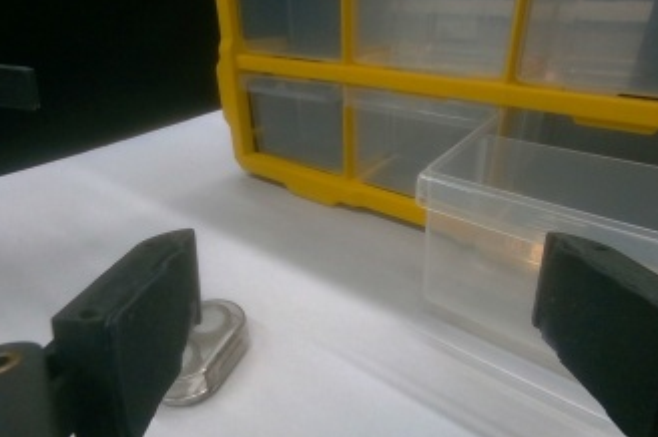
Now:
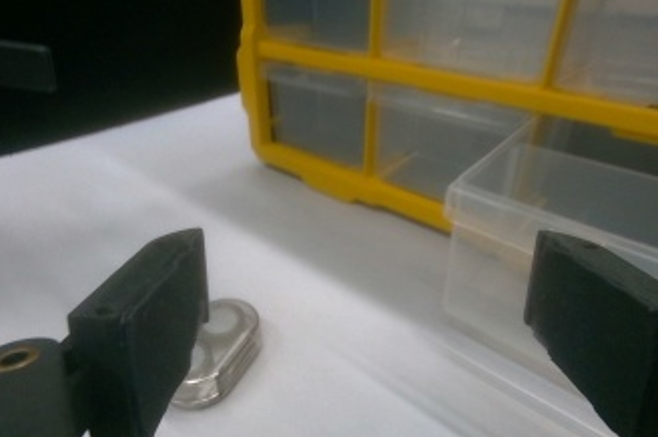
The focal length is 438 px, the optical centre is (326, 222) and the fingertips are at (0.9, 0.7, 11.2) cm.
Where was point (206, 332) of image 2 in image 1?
[195, 332]
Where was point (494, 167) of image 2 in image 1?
[464, 156]
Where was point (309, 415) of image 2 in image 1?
[298, 406]
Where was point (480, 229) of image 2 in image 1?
[454, 214]
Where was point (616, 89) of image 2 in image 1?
[578, 81]
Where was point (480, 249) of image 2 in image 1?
[458, 240]
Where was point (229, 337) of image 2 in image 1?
[216, 336]
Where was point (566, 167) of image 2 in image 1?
[534, 154]
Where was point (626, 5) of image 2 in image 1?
[581, 11]
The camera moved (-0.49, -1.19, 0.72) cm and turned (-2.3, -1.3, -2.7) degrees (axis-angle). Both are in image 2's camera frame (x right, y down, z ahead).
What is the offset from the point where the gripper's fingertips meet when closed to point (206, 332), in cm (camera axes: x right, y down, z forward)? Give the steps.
In image 1: (195, 332)
Lens distortion: small
Without the rotation = (195, 332) rotated by (2.3, 1.3, 2.7) degrees = (202, 307)
Shift in y = 307 - 332 = -25 px
Pixels from centre = 307 - 222 = 85 px
Depth = (focal length · move down - pixels from centre · move ahead) / shift = (438 · (-1.19) - 85 · 0.72) / (-25) = (-521.22 - 61.2) / (-25) = -582.42 / (-25) = 23.3 cm
Right of the camera = (x - centre x) · depth / focal length = (206 - 326) · 23.3 / 438 = -6.4 cm
Down from the camera = (y - centre y) · depth / focal length = (332 - 222) · 23.3 / 438 = 5.9 cm
From the fingertips = (right, down, depth) - fingertips = (-6.4, 5.9, 23.3) - (0.9, 0.7, 11.2) = (-7.3, 5.2, 12.1) cm
Would closing now pinch that exact spot? no
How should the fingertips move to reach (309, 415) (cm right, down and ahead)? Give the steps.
In image 1: (298, 406)
Lens distortion: small
Without the rotation = (298, 406) rotated by (2.3, 1.3, 2.7) degrees = (300, 384)
Shift in y = 384 - 415 = -31 px
Pixels from centre = 384 - 222 = 162 px
Depth = (focal length · move down - pixels from centre · move ahead) / shift = (438 · (-1.19) - 162 · 0.72) / (-31) = (-521.22 - 116.64) / (-31) = -637.86 / (-31) = 20.6 cm
Right of the camera = (x - centre x) · depth / focal length = (309 - 326) · 20.6 / 438 = -0.8 cm
Down from the camera = (y - centre y) · depth / focal length = (415 - 222) · 20.6 / 438 = 9.1 cm
From the fingertips = (right, down, depth) - fingertips = (-0.8, 9.1, 20.6) - (0.9, 0.7, 11.2) = (-1.7, 8.4, 9.4) cm
Would closing now pinch that exact spot? no
